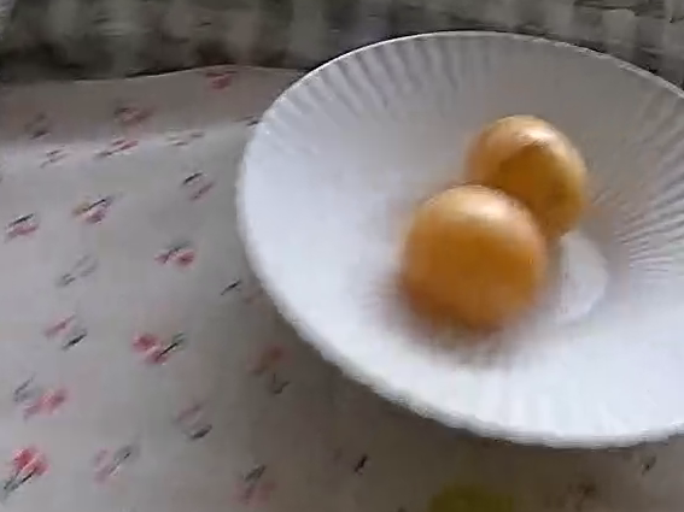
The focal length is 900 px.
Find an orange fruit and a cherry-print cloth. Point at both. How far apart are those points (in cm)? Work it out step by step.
Orange fruit: at (472, 257), depth ~ 29.2 cm
Cherry-print cloth: at (63, 398), depth ~ 28.2 cm
Difference across the image ~ 14.4 cm
Depth difference = 29.2 - 28.2 = 1.0 cm
Total distance = sqrt(difference across the image**2 + depth difference**2) = sqrt(14.4**2 + 1.0**2) = 14.4 cm
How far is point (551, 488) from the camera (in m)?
0.290
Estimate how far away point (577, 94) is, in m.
0.376
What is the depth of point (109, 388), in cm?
28.8
